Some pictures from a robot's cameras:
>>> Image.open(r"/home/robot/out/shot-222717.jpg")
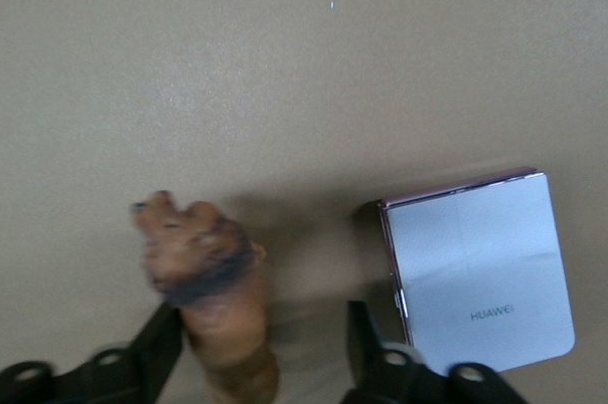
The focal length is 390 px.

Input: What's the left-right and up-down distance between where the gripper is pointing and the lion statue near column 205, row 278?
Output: left by 0.016m and up by 0.032m
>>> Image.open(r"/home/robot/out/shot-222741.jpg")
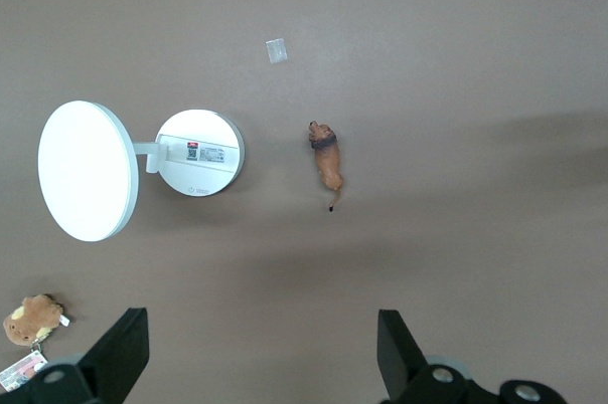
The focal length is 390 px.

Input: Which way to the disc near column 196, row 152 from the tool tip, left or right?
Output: left
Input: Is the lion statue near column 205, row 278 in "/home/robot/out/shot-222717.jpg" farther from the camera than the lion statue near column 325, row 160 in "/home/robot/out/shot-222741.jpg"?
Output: nope
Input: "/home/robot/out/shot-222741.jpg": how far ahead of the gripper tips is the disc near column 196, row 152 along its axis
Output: ~0.370m
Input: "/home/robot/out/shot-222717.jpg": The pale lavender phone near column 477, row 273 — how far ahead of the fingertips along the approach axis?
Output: ~0.007m
